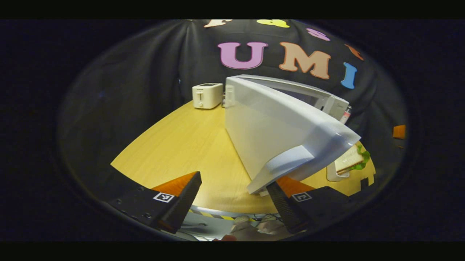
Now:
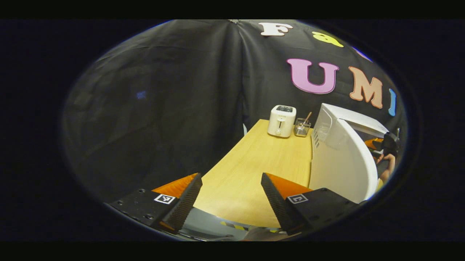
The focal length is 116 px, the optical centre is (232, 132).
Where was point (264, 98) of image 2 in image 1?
[198, 79]
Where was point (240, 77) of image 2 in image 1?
[176, 64]
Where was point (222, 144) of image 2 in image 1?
hidden
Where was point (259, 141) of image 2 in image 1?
[184, 115]
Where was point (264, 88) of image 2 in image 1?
[196, 71]
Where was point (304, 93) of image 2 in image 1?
[233, 70]
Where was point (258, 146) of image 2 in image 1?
[181, 119]
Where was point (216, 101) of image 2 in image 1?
[151, 87]
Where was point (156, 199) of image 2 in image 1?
on the gripper
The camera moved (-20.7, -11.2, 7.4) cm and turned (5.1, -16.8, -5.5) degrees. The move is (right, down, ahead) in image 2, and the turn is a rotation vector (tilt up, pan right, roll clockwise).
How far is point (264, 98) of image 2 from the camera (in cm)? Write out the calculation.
Same point in image 1: (198, 79)
Lens distortion: too large to triangulate
Estimated depth ≈ 73.4 cm
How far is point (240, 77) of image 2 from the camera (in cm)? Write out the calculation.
Same point in image 1: (176, 64)
Lens distortion: too large to triangulate
Estimated depth ≈ 70.7 cm
